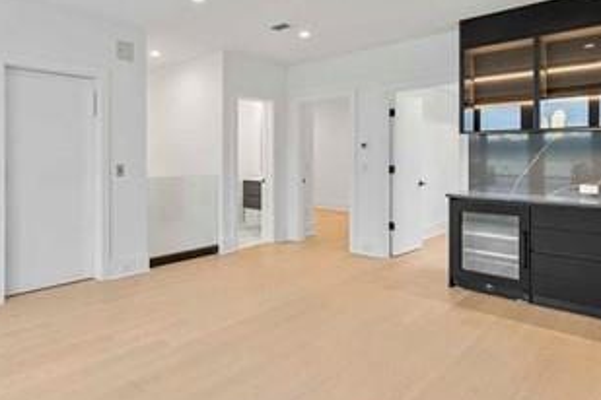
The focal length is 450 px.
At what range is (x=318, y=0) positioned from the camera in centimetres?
395

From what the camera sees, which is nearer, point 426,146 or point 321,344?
point 321,344

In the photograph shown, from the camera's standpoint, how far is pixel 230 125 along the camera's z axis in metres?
5.73

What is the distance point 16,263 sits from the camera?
3.57m

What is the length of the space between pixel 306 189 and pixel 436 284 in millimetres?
2513

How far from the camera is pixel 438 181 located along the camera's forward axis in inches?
302

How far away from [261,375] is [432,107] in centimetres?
549

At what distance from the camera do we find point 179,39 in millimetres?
4929

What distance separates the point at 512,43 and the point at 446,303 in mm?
2503

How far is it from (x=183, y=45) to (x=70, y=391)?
4175 mm

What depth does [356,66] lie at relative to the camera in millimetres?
6002

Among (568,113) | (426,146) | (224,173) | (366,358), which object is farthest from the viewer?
(426,146)

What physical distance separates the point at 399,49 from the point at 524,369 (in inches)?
149

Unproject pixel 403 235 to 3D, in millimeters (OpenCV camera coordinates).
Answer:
(1178, 410, 6229)

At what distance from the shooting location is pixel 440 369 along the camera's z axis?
296 cm

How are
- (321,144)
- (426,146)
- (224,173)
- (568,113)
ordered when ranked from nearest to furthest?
(568,113) < (224,173) < (426,146) < (321,144)

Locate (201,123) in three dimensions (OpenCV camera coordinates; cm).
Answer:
(-141, -106, 588)

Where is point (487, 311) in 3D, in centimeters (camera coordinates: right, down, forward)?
(139, 86, 416)

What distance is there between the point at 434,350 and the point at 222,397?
149 centimetres

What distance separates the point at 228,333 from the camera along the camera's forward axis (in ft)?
10.5

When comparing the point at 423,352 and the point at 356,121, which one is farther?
the point at 356,121

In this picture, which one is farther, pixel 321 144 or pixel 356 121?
pixel 321 144

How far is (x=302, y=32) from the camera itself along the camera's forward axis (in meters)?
4.93
